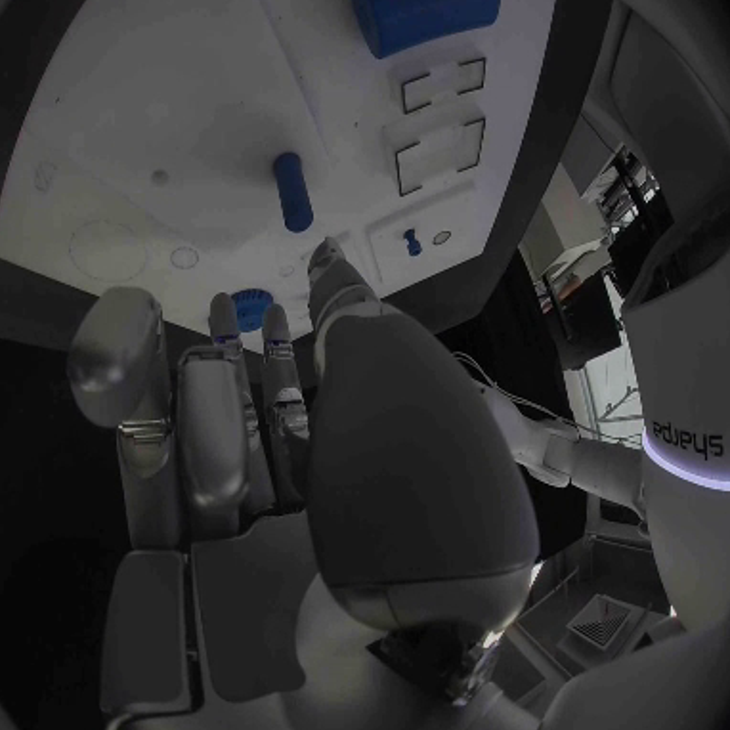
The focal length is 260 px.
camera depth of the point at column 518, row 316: 1413 mm.
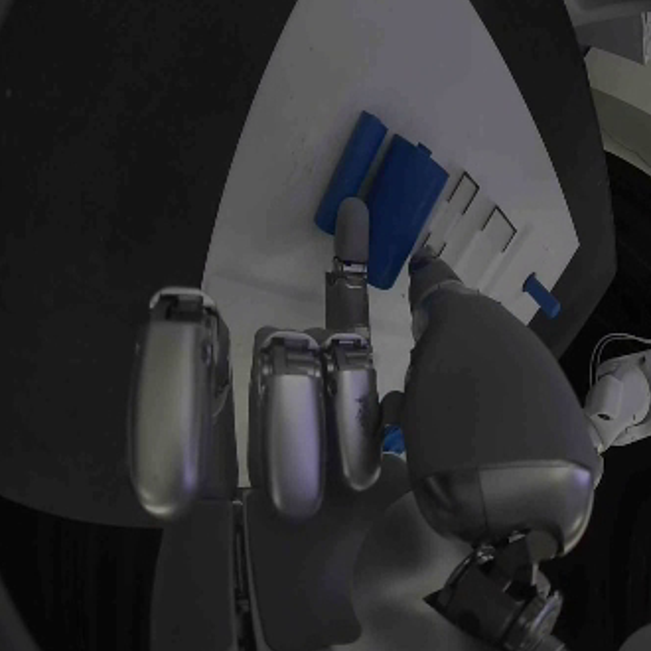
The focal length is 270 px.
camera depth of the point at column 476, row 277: 183 mm.
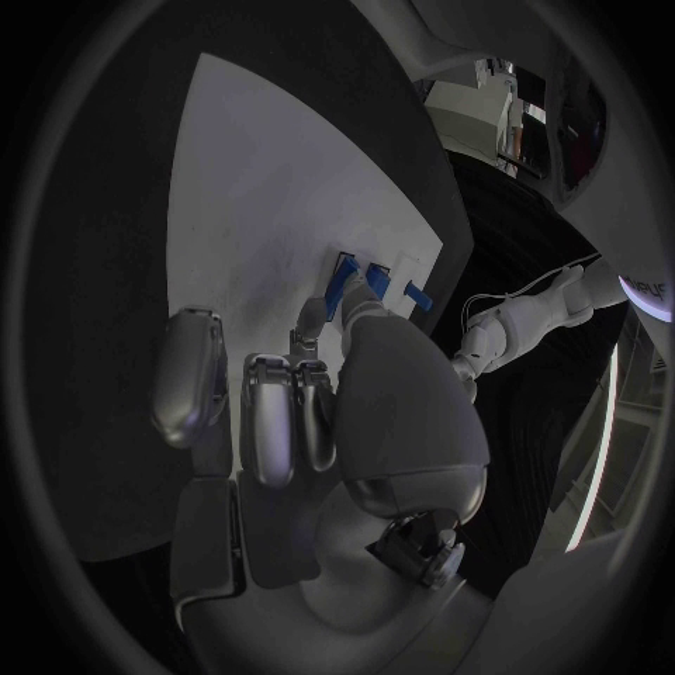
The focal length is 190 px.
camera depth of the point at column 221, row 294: 111 mm.
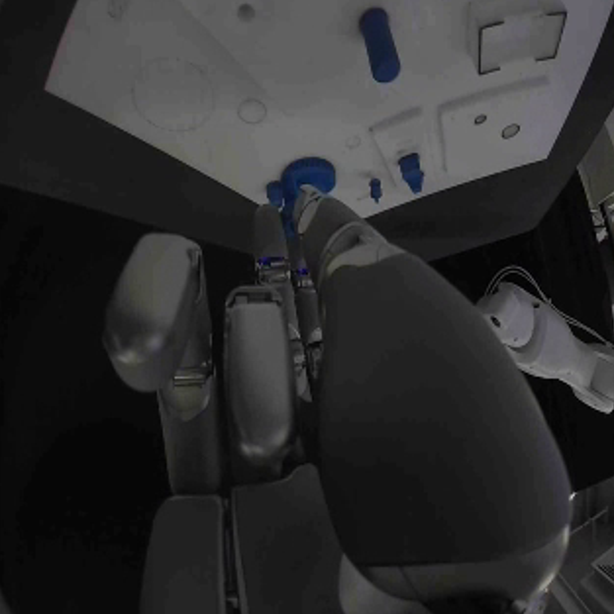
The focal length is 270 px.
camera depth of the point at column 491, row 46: 113 mm.
